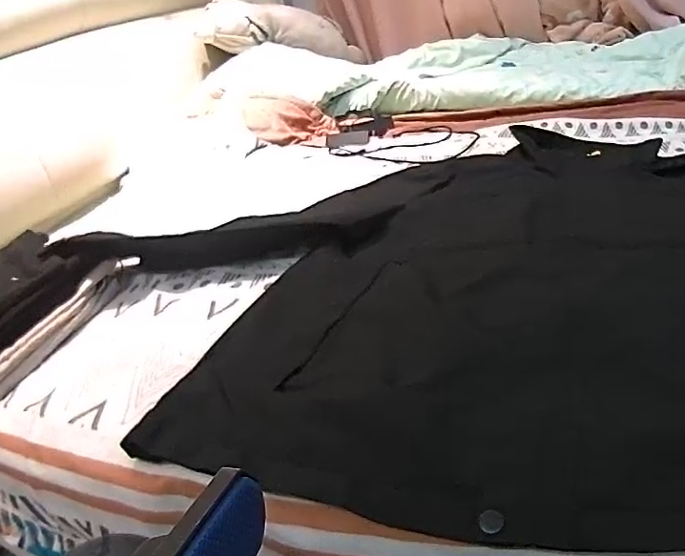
As far as I can tell, the large black long-sleeved jacket at pixel 558,337 is 0.46 meters from the camera.
The 3D distance between the large black long-sleeved jacket at pixel 558,337 and pixel 541,354 comes to 0.03 meters.
The camera is separated from pixel 538,115 by 1.17 meters.
